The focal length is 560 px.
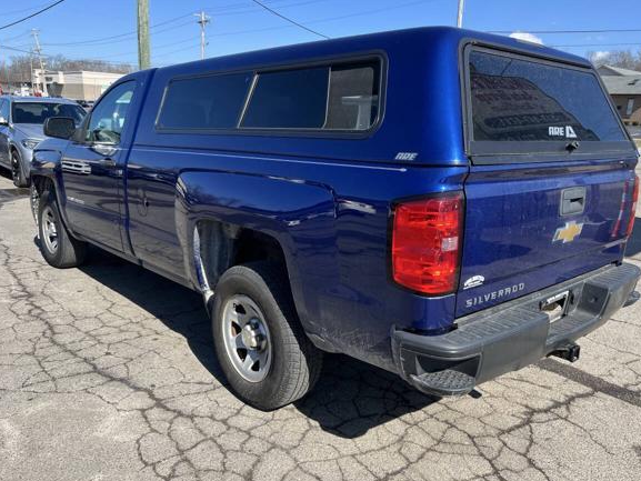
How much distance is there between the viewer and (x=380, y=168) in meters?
2.41

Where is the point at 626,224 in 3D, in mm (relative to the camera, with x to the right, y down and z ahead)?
(1893, -96, 3406)

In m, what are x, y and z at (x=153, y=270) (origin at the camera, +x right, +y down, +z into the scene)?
(-1.29, 0.23, 4.34)

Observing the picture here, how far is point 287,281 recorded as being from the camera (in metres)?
3.09

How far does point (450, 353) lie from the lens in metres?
2.27

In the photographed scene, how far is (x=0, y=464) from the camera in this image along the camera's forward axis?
109 inches

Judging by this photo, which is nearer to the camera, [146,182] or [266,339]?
[266,339]

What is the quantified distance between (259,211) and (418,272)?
100 cm

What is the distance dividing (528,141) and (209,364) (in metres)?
2.52

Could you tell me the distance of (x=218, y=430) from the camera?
3.07 meters

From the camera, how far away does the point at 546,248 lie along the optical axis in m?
2.74

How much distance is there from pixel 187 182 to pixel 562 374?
282 cm

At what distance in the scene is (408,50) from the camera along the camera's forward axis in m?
2.47

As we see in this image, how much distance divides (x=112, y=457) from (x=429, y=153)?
2160mm

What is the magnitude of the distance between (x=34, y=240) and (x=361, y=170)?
20.4 ft

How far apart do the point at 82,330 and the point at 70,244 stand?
173 centimetres

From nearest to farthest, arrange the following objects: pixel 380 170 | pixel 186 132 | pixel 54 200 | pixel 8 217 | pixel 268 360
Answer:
pixel 380 170 < pixel 268 360 < pixel 186 132 < pixel 54 200 < pixel 8 217

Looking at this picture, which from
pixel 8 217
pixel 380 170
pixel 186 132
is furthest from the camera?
pixel 8 217

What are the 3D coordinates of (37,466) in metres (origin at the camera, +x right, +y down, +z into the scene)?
(-1.40, 1.11, 2.76)

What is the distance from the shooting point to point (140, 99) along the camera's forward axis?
4.36 m

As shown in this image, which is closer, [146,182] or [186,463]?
[186,463]

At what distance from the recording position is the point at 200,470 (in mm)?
2734

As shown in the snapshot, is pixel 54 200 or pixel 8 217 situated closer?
pixel 54 200
